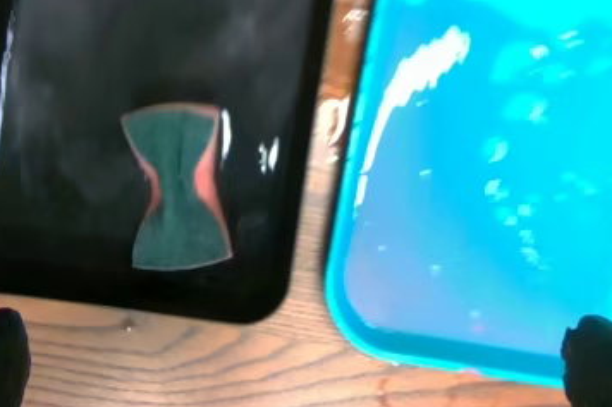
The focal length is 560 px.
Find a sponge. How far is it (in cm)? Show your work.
Pixel: (183, 241)
Edge pixels: (170, 103), (183, 268)
Size in pixels = sqrt((183 - 170)^2 + (268 - 103)^2) = 166 px
Real size: about 9.0 cm
Distance = focal length * real size / size in pixels = 560 * 9.0 / 166 = 30.4 cm
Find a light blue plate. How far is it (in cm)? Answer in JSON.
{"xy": [595, 164], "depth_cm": 35.8}
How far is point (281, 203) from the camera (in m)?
0.33
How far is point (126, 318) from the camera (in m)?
0.33
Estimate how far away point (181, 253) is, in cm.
30.5
